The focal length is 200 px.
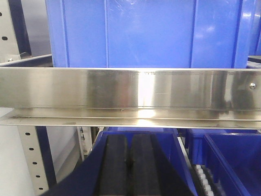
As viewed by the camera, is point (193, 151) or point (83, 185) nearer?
point (83, 185)

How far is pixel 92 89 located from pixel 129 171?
0.849 feet

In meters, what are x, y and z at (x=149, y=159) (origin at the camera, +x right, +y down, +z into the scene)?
(0.010, 0.030, 0.086)

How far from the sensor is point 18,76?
1.069 feet

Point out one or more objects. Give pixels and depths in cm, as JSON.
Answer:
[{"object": "perforated upright post", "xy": [30, 157], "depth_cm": 57.4}, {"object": "blue bin", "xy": [146, 35], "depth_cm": 34.4}]

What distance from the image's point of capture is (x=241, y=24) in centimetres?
33.2

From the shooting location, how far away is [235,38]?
0.34 metres

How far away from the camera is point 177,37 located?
1.131ft

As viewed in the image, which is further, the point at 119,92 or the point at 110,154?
the point at 119,92

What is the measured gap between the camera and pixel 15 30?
0.45 metres

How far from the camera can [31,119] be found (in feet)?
1.14

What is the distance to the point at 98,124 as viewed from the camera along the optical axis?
1.095ft

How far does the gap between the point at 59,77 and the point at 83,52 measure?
0.07 m

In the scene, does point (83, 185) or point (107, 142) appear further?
point (107, 142)

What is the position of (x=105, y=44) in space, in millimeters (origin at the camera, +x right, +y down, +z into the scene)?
(-35, -77, 355)

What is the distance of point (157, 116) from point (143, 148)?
249mm

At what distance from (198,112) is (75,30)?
25.3 centimetres

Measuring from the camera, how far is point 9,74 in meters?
0.32
